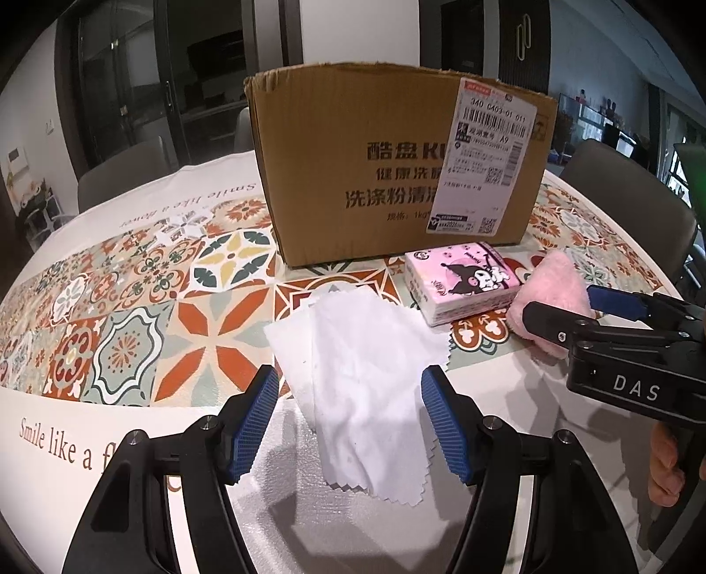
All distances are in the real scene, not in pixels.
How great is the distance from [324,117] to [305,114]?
0.011 meters

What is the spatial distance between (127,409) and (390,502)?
17.5 centimetres

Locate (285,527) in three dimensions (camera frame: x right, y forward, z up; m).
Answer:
(-0.030, 0.092, -0.107)

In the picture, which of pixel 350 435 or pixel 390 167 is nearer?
pixel 350 435

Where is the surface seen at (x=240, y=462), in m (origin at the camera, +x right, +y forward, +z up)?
(-0.032, 0.065, -0.048)

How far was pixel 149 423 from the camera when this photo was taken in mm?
124

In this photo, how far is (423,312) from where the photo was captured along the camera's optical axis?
173 millimetres

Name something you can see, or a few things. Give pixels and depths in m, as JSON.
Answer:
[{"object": "towel", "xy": [551, 300], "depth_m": 0.125}, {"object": "patterned tablecloth", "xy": [133, 318], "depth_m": 0.186}, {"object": "white cloth", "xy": [361, 375], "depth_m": 0.149}, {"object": "open cardboard box", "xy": [396, 177], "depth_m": 0.168}]

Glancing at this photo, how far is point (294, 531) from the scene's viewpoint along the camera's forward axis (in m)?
0.091

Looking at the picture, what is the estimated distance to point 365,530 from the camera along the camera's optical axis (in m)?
0.091

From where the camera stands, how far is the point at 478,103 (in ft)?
0.425

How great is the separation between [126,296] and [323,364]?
220 millimetres

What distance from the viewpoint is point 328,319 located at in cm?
17.8

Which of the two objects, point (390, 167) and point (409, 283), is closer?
point (390, 167)

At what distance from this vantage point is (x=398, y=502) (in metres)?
0.101

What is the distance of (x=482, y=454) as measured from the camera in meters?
0.063

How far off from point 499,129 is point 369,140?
9.8 centimetres

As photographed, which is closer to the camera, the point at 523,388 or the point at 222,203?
the point at 523,388
